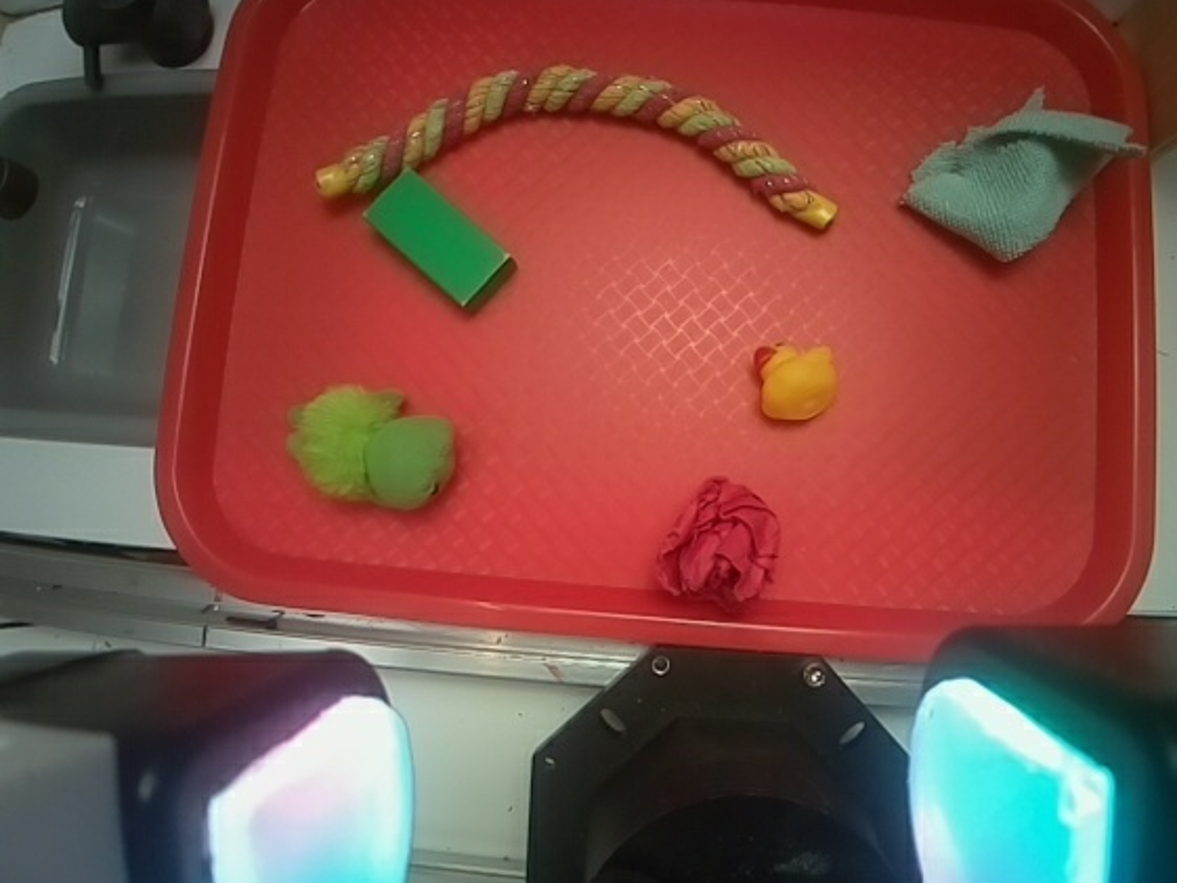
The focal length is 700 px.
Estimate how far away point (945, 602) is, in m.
0.28
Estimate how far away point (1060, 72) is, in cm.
30.3
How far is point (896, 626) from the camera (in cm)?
27.4
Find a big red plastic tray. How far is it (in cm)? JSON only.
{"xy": [672, 592], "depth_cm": 26.1}
